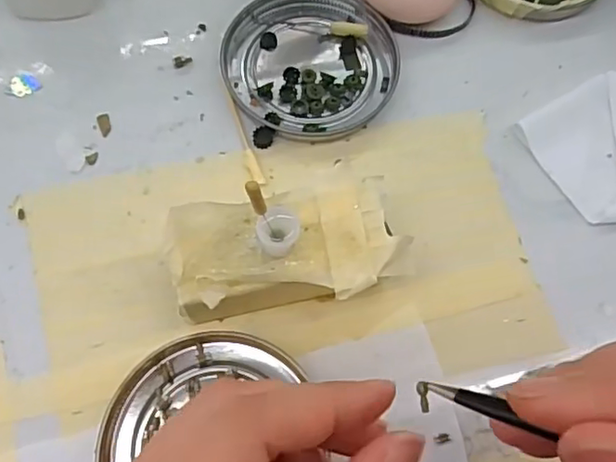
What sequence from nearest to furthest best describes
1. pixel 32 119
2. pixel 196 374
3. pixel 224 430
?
pixel 224 430
pixel 196 374
pixel 32 119

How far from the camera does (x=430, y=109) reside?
0.28m

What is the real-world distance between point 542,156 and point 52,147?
216mm

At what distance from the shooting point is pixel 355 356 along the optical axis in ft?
0.77

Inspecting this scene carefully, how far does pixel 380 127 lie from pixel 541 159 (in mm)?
72

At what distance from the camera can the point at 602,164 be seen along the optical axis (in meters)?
0.26

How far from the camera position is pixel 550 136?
0.884 ft

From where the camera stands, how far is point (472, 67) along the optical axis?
11.13 inches

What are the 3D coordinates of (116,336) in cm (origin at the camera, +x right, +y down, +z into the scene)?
(-7.5, 4.1, 23.6)

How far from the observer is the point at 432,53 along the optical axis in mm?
285

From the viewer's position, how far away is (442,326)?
239mm

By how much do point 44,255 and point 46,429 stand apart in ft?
0.22

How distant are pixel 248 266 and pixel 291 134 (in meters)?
0.08

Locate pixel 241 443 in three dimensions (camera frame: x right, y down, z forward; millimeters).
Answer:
(-16, 51, 144)

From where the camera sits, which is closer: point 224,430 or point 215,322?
point 224,430

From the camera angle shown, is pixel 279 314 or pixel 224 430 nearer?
pixel 224 430

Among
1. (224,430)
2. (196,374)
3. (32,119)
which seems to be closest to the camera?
(224,430)

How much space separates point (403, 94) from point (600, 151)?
0.09 m

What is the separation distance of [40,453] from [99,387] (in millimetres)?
29

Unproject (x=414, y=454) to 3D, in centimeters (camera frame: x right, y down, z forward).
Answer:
(2.7, 5.7, 15.5)

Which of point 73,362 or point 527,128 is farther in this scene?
point 527,128

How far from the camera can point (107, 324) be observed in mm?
237

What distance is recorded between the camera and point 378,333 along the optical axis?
0.780ft
